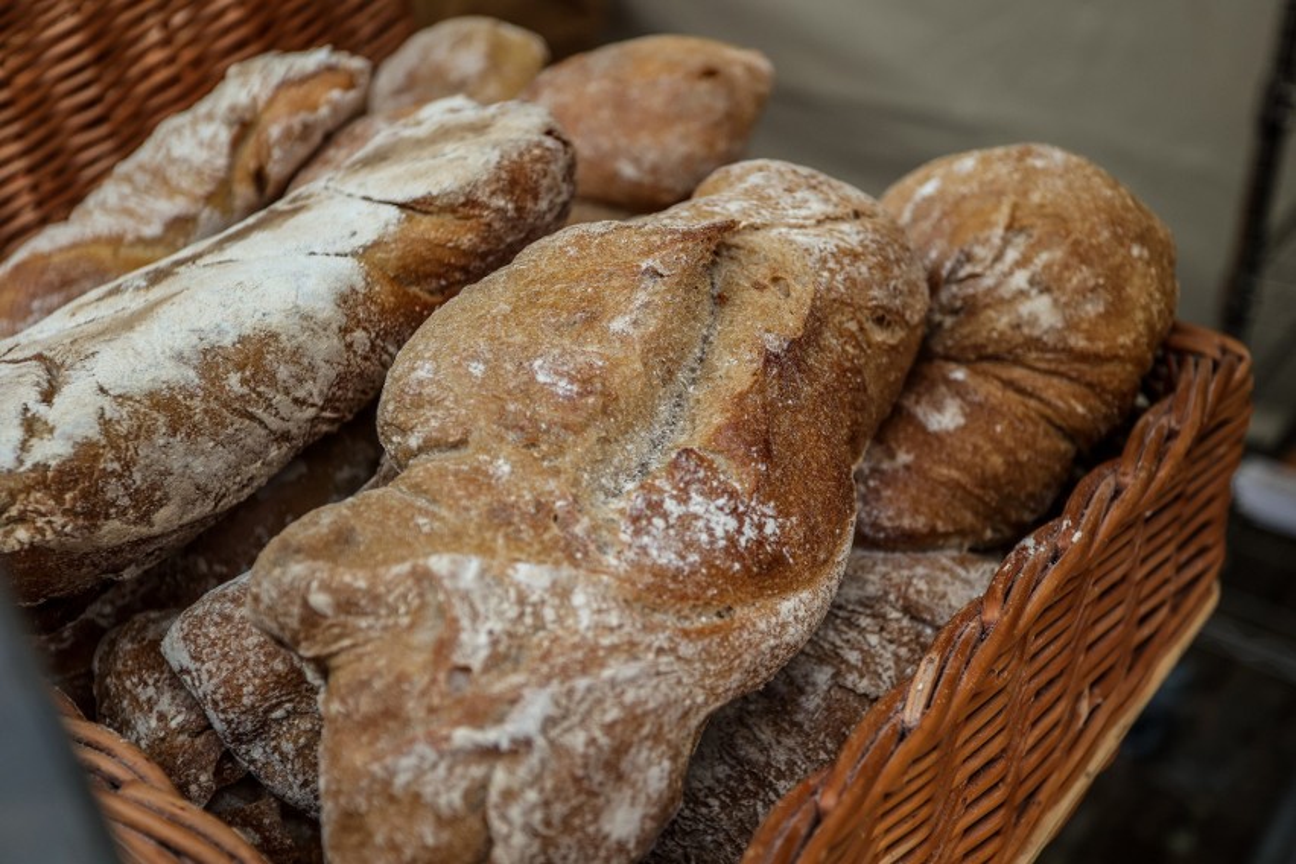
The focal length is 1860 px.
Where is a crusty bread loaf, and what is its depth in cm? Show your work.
Pixel: (1015, 343)
Edges: (936, 546), (1079, 157)
Size in the image = √((1079 - 936)² + (546 - 157)²) = 414 px
True size ≈ 17.0 cm
Distance from the camera = focal length · true size / size in the image = 1860 · 17.0 / 414 = 76.4 cm
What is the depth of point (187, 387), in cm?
68.0
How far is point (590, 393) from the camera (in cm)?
62.9
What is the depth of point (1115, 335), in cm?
76.2
